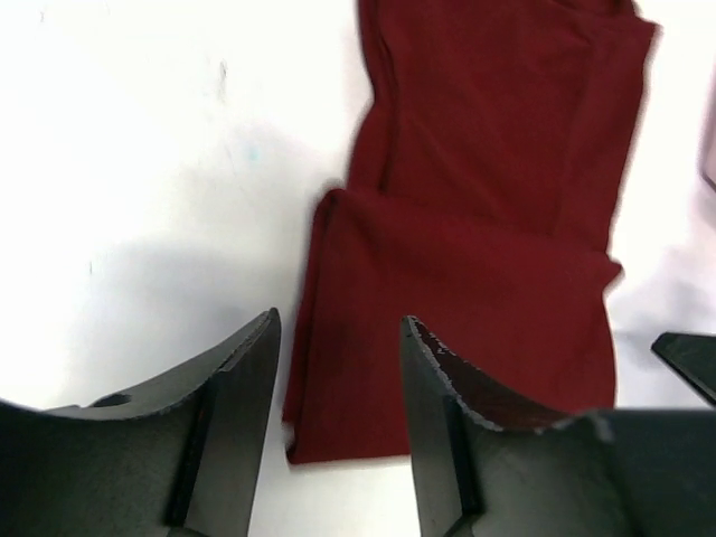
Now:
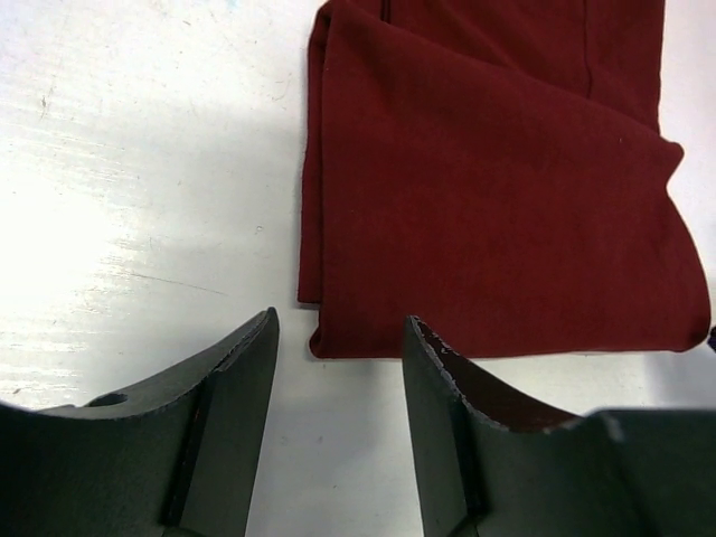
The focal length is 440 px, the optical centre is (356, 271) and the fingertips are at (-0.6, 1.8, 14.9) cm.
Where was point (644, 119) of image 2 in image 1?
[597, 237]
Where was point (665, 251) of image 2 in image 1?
[586, 357]
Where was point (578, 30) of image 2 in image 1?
[558, 160]
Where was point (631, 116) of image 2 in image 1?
[585, 242]
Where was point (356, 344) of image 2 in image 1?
[326, 448]
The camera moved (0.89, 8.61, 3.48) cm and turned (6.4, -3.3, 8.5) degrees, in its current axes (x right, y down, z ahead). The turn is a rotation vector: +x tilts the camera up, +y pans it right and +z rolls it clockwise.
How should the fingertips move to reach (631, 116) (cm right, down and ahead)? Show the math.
Same point in image 1: (585, 242)
Lens distortion: small
With the camera's turn undone = (585, 242) rotated by (-6.4, 3.3, -8.5) degrees = (613, 255)
Shift in y = 255 − 116 = 139 px
Pixels from centre = 255 − 271 = -16 px
Depth = (focal length × move down − pixels from centre × move ahead) / shift = (440 × 8.61 − (-16) × 3.48) / 139 = (3788.4 − (-55.68)) / 139 = 3844.08 / 139 = 27.7 cm
Right of the camera ≈ 17.6 cm
Down from the camera ≈ -9.9 cm
From the fingertips = (right, down, depth) − fingertips = (17.6, -9.9, 27.7) − (-0.6, 1.8, 14.9) = (18.2, -11.7, 12.8) cm
Between the fingers? no
